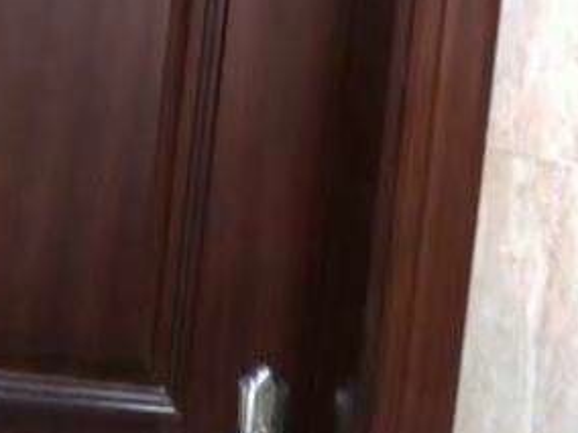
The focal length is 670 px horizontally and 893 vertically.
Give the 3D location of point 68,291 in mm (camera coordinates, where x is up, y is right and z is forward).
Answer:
(-45, -179, 532)

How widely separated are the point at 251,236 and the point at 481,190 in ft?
0.626

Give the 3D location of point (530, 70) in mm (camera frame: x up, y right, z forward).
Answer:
(87, 192, 533)

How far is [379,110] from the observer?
53.1 centimetres

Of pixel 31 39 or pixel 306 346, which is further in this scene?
pixel 306 346

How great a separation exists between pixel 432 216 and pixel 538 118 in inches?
4.61

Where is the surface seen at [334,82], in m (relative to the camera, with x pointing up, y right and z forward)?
(0.089, 0.040, 0.585)

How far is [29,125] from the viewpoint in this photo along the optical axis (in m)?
0.523

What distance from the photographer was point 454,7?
498mm

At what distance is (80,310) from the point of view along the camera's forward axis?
0.535 meters

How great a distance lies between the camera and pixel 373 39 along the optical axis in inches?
21.67

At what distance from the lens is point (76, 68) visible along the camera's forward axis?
532 millimetres

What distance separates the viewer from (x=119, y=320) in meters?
0.543

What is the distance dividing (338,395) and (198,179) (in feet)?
0.583

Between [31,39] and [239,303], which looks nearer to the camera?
[31,39]

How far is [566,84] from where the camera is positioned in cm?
54.1

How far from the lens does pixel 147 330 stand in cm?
55.0

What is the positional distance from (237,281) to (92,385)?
5.34 inches

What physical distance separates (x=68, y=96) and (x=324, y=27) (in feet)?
0.721

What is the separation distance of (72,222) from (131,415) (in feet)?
0.422
